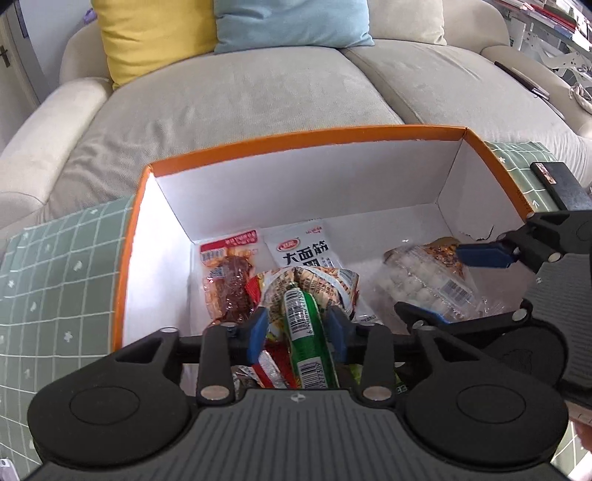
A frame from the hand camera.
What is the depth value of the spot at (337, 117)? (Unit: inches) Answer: 16 inches
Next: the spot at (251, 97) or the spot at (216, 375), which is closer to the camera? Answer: The spot at (216, 375)
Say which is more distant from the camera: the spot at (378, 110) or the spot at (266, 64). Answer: The spot at (266, 64)
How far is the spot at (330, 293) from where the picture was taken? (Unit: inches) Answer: 7 inches
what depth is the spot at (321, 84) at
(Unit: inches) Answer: 18 inches
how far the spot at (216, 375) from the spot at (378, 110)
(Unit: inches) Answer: 19 inches
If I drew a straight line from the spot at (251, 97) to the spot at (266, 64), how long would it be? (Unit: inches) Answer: 6 inches
